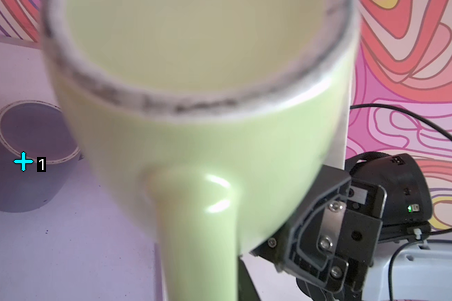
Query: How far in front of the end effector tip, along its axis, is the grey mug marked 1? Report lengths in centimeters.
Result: 12.0 centimetres
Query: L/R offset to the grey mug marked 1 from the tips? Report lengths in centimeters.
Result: Left 16.8 centimetres
